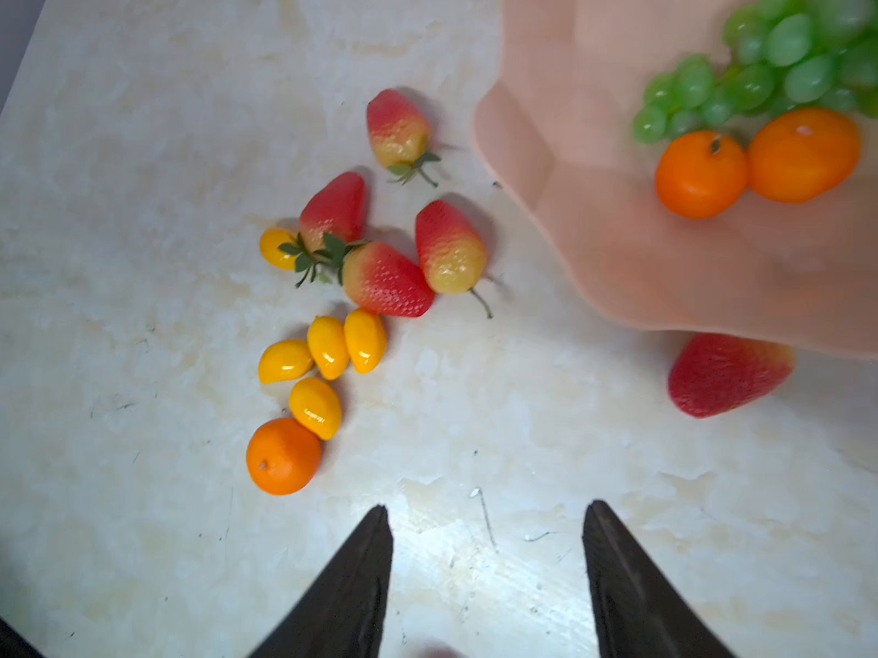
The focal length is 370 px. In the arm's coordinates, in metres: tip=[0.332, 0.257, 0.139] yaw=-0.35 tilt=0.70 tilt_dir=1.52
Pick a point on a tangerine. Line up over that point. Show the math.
Tangerine: pixel (803, 154)
Where the gripper would land: (543, 455)
Error right in the image ≈ 0.128 m
Error up in the image ≈ 0.136 m
Image right, in the arm's axes = (cos(yaw), sin(yaw)) = (cos(-0.35), sin(-0.35)) = (0.939, -0.343)
Image up, in the arm's axes = (-sin(yaw), cos(yaw)) = (0.343, 0.939)
Move = error right × image right + error up × image up = 0.128 × (0.939, -0.343) + 0.136 × (0.343, 0.939) = (0.167, 0.084) m
New position = tip + move = (0.332, 0.257) + (0.167, 0.084) = (0.499, 0.341) m
Length of the move = √(0.167² + 0.084²) = 0.187 m
Lined up to begin with (within 0.02 m)? 0.187 ≥ 0.02, so no
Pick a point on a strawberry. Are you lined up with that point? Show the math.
Strawberry: pixel (726, 371)
Where the gripper would land: (543, 455)
Error right in the image ≈ 0.092 m
Error up in the image ≈ 0.043 m
Image right, in the arm's axes = (cos(yaw), sin(yaw)) = (cos(-0.35), sin(-0.35)) = (0.939, -0.343)
Image up, in the arm's axes = (-sin(yaw), cos(yaw)) = (0.343, 0.939)
Move = error right × image right + error up × image up = 0.092 × (0.939, -0.343) + 0.043 × (0.343, 0.939) = (0.101, 0.009) m
New position = tip + move = (0.332, 0.257) + (0.101, 0.009) = (0.433, 0.266) m
Length of the move = √(0.101² + 0.009²) = 0.101 m
Lined up (within 0.02 m)? 0.101 ≥ 0.02, so no
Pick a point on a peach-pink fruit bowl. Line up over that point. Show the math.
Peach-pink fruit bowl: pixel (836, 275)
Where the gripper would land: (543, 455)
Error right in the image ≈ 0.136 m
Error up in the image ≈ 0.082 m
Image right, in the arm's axes = (cos(yaw), sin(yaw)) = (cos(-0.35), sin(-0.35)) = (0.939, -0.343)
Image up, in the arm's axes = (-sin(yaw), cos(yaw)) = (0.343, 0.939)
Move = error right × image right + error up × image up = 0.136 × (0.939, -0.343) + 0.082 × (0.343, 0.939) = (0.156, 0.030) m
New position = tip + move = (0.332, 0.257) + (0.156, 0.030) = (0.488, 0.287) m
Length of the move = √(0.156² + 0.030²) = 0.159 m
Lined up to begin with (within 0.02 m)? 0.159 ≥ 0.02, so no
